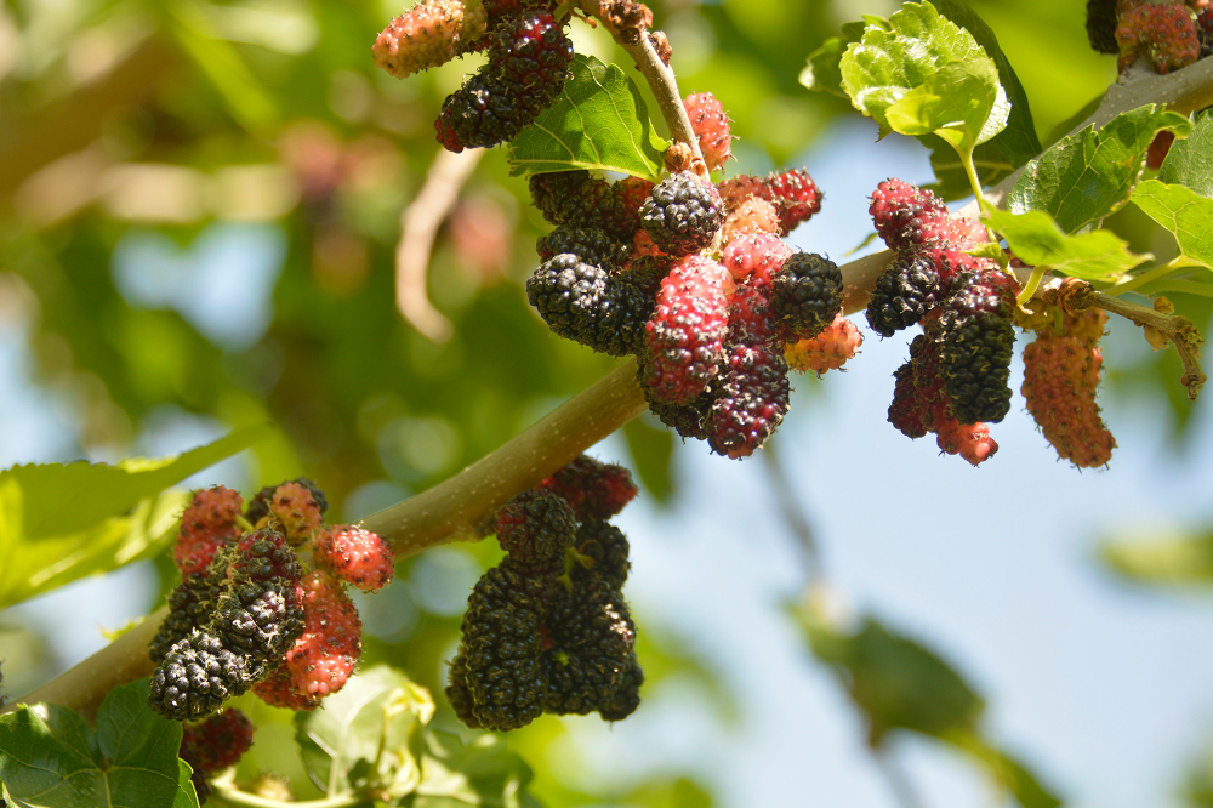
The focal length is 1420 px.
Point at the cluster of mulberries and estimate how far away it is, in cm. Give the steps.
Pixel: (694, 286)
Opposite edges: (545, 174), (825, 370)
Apparent span = √((825 − 545)² + (370 − 174)²) = 342 px
Real span ≈ 4.7 cm
Depth = focal length × real span / apparent span = 1420 × 4.7 / 342 = 19.5 cm
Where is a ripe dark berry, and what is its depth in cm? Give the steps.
Pixel: (977, 345)
Opposite edges: (975, 422), (979, 272)
Apparent span = √((979 − 975)² + (422 − 272)²) = 150 px
Real span ≈ 2.0 cm
Depth = focal length × real span / apparent span = 1420 × 2.0 / 150 = 18.9 cm
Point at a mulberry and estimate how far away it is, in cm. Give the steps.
Pixel: (504, 649)
Opposite edges: (500, 730), (507, 559)
Apparent span = √((507 − 500)² + (730 − 559)²) = 171 px
Real span ≈ 2.5 cm
Depth = focal length × real span / apparent span = 1420 × 2.5 / 171 = 20.8 cm
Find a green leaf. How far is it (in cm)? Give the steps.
Pixel: (1092, 168)
Opposite edges: (1012, 211), (1177, 114)
Apparent span = √((1177 − 1012)² + (211 − 114)²) = 191 px
Real span ≈ 2.7 cm
Depth = focal length × real span / apparent span = 1420 × 2.7 / 191 = 20.1 cm
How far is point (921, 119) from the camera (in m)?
0.199
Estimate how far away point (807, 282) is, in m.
0.189
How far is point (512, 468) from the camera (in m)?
0.210
